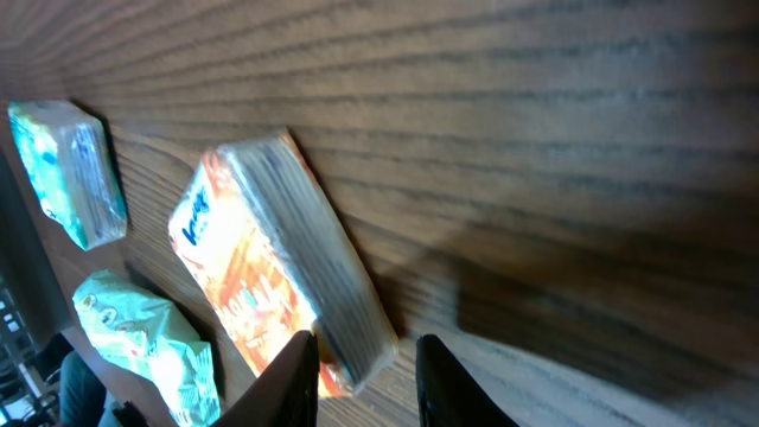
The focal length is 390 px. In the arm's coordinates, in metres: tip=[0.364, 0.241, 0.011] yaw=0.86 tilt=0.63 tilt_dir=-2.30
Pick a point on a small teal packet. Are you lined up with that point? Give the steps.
Small teal packet: at (59, 134)
Where the gripper would land if lowered vertically: (416, 312)
Gap right in the image: about -0.194 m
Gap up in the image: about 0.029 m
Image right, in the arm's axes = (cos(yaw), sin(yaw)) = (cos(0.86), sin(0.86)) = (0.652, 0.758)
Image up, in the arm's axes = (-sin(yaw), cos(yaw)) = (-0.758, 0.652)
Move = gap right * image right + gap up * image up = -0.194 * (0.652, 0.758) + 0.029 * (-0.758, 0.652) = (-0.148, -0.128) m
Goal = tip + move = (0.364, 0.241) + (-0.148, -0.128) = (0.216, 0.113) m
Length of the move = sqrt((-0.148)^2 + (-0.128)^2) = 0.196 m
Lined up (within 0.02 m)? 0.196 >= 0.02, so no
